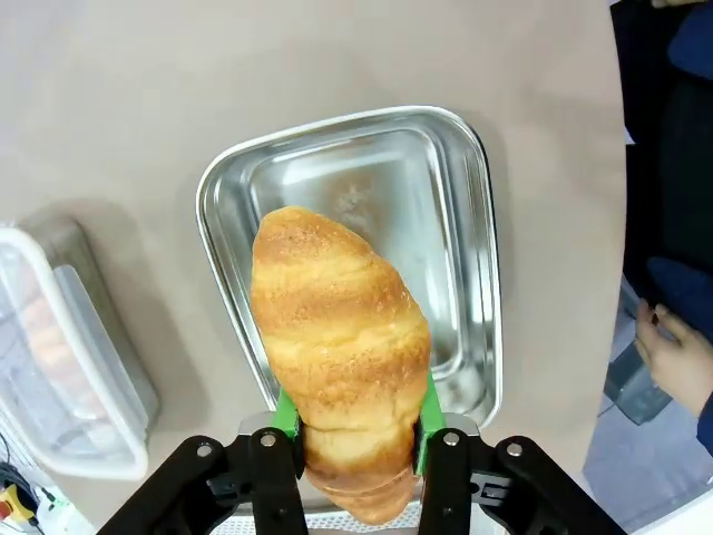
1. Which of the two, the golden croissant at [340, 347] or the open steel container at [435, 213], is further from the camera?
The open steel container.
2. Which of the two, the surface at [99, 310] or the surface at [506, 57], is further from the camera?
The surface at [99, 310].
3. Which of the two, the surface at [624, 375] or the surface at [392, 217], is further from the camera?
The surface at [624, 375].
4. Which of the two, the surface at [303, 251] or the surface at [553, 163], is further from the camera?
The surface at [553, 163].
